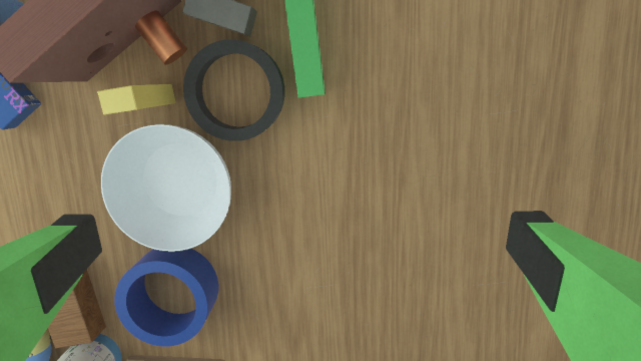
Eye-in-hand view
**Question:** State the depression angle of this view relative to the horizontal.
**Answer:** approximately 77°

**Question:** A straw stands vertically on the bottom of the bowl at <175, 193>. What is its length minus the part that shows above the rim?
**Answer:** approximately 4.4 cm

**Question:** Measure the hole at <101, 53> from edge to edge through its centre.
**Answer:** approximately 3.1 cm

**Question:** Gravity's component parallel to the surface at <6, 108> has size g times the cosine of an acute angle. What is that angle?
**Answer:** approximately 90°

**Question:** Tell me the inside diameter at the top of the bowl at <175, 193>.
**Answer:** approximately 13.0 cm

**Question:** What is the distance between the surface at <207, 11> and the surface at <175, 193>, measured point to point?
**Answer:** approximately 19.8 cm

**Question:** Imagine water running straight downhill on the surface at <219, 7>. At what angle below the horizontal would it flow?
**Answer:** approximately 0°

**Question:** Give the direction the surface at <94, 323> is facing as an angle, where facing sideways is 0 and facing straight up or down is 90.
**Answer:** approximately 0°

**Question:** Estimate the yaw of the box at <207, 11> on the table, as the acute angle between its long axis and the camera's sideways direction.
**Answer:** approximately 18°

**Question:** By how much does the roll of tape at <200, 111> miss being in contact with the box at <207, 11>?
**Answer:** approximately 0.7 cm

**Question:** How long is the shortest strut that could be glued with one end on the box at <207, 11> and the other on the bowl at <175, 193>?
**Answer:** approximately 10.5 cm

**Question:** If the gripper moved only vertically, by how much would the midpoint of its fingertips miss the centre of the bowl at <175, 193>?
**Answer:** approximately 17.7 cm

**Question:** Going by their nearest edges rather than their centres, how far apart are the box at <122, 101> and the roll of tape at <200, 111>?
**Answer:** approximately 1.8 cm

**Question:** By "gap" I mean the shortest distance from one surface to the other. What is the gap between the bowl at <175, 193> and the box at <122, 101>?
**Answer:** approximately 1.7 cm

